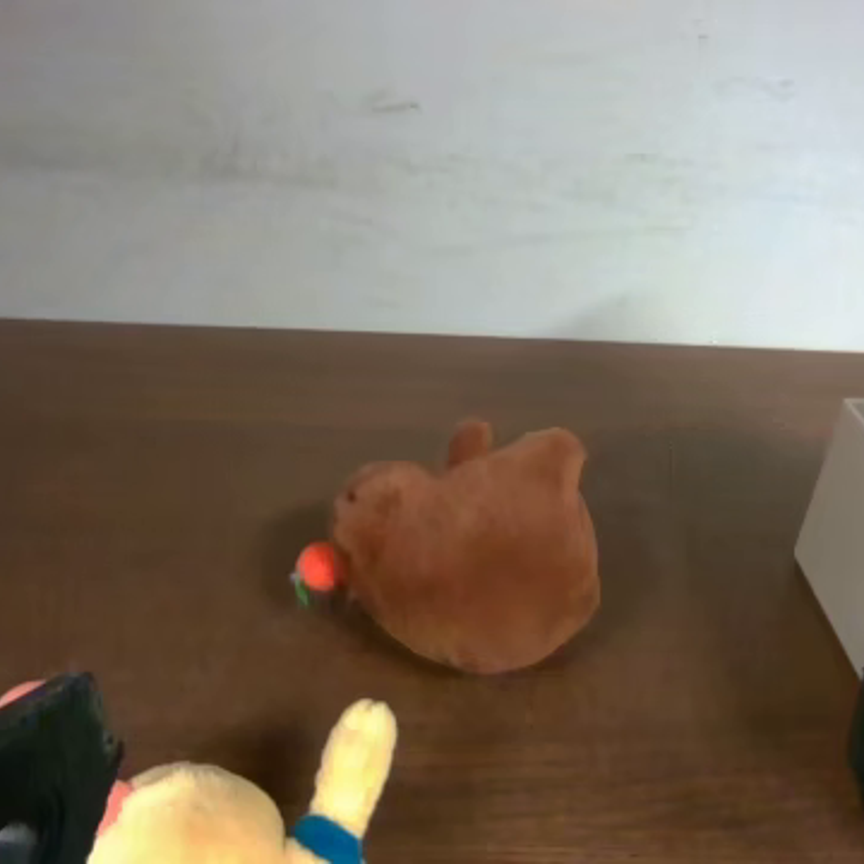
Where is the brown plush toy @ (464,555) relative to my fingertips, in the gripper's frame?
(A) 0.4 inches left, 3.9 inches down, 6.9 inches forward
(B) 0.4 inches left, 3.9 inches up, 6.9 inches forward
A

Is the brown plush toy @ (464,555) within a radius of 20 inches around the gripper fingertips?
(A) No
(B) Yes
B

